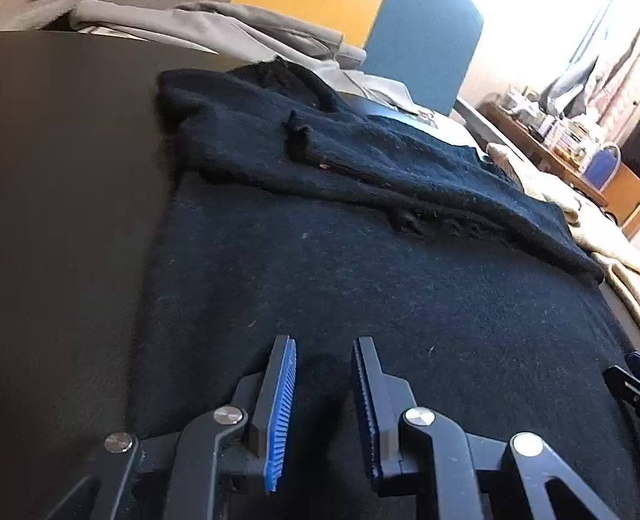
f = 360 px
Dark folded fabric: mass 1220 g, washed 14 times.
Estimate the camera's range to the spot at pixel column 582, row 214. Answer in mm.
490 millimeters
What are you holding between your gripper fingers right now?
Nothing is held between the fingers; they are open above the dark cloth.
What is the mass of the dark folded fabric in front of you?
The dark folded fabric has a mass of 1220 g.
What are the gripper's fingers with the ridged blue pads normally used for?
Grasping and holding objects
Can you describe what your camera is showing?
A dark, partly folded piece of fabric lies on a brown surface in front of the open gripper fingers, with more cloth and a cluttered wooden surface in the background.
